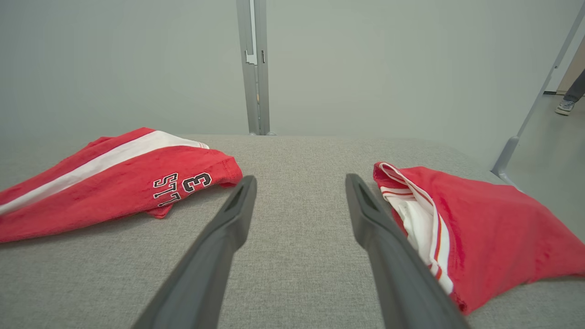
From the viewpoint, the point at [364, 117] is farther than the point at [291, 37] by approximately twelve centimetres.
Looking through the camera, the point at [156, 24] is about sixty-one centimetres away.
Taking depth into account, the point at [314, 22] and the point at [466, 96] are fifty-six centimetres apart.
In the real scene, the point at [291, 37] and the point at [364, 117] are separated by thirty-five centimetres, point to point.
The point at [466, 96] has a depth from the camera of seventy-four centimetres.
